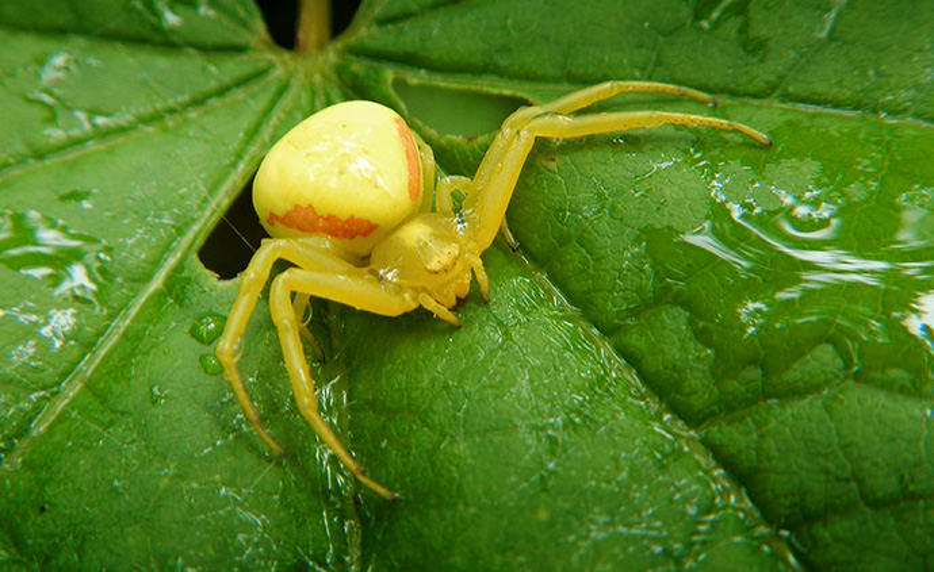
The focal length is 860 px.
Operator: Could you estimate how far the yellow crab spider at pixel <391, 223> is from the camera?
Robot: The depth is 3.3 cm.
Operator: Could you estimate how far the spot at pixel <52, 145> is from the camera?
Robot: The depth is 3.4 cm.
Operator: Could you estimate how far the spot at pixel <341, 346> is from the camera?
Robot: The depth is 3.2 cm.
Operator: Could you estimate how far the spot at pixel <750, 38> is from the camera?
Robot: The depth is 3.2 cm.
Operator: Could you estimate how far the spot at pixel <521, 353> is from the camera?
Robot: The depth is 2.9 cm.
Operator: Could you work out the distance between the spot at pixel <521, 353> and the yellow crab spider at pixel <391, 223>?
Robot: The distance is about 0.7 cm.
